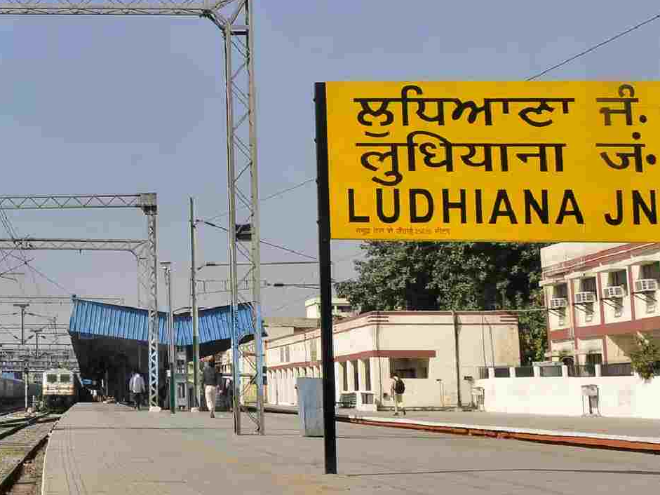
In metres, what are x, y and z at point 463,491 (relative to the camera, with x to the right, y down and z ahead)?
(1.36, 2.48, 11.06)

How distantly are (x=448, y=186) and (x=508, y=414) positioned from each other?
97.9 feet

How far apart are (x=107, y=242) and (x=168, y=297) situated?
13.6 feet

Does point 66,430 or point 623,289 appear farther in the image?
point 623,289

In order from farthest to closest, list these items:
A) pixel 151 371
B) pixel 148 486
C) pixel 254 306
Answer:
pixel 151 371
pixel 254 306
pixel 148 486

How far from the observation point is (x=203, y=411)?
48478mm

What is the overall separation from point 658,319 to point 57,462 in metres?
27.5

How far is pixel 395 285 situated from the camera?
231ft

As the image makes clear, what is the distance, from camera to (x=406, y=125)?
13391mm

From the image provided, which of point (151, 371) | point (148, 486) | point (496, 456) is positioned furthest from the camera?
point (151, 371)

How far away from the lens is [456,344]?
53.3 meters

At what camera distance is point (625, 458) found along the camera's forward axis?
1678cm

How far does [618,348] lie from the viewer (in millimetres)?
41626

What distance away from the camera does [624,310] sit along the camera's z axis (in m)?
40.4

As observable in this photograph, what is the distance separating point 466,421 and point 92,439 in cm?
1501

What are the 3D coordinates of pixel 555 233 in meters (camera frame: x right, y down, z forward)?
(2.72, -0.17, 13.22)

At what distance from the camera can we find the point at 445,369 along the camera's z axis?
5300 cm

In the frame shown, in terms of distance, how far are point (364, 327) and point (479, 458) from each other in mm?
37773

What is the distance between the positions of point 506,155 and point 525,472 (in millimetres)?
3934

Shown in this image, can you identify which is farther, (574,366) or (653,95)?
(574,366)

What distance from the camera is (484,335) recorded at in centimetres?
5366

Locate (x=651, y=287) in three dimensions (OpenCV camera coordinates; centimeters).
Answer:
(1116, 137, 3798)

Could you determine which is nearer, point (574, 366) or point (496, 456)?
point (496, 456)
